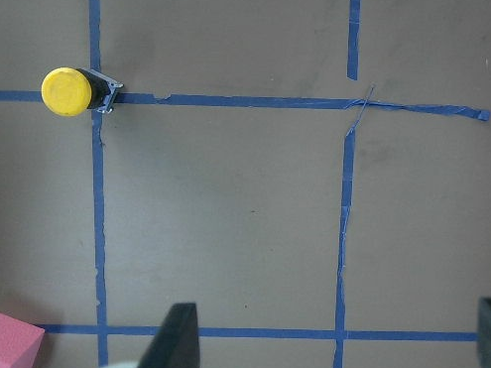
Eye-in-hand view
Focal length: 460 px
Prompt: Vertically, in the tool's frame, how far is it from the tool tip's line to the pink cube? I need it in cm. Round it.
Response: 16 cm down

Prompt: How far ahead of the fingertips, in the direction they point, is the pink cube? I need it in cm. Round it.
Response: 26 cm

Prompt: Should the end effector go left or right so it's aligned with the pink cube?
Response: Left

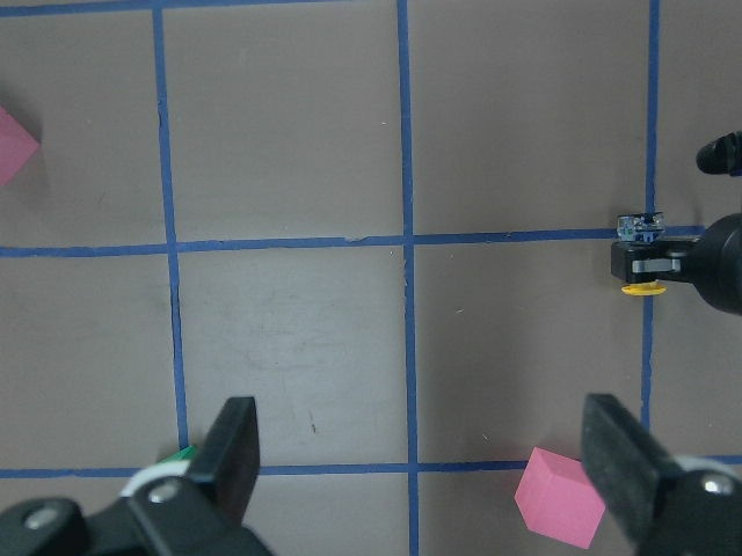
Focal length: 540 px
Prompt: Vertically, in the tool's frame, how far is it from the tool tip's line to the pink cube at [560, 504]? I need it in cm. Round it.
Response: 24 cm down

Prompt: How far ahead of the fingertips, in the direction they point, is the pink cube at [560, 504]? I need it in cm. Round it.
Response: 30 cm

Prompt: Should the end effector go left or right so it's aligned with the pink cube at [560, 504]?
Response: Right

